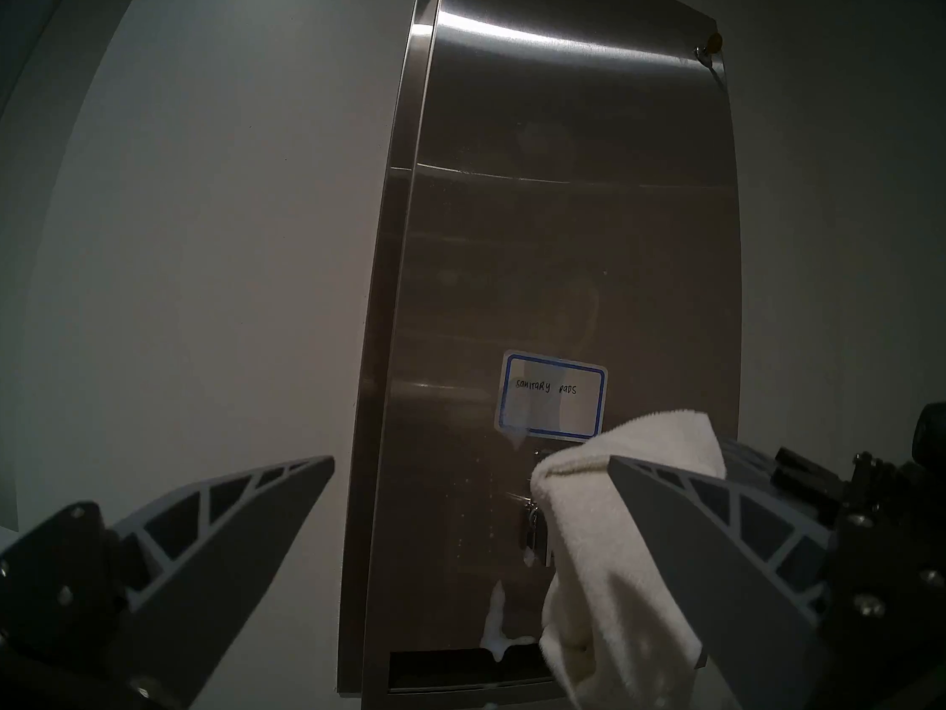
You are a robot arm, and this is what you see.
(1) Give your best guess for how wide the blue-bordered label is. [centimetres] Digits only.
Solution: 5.8
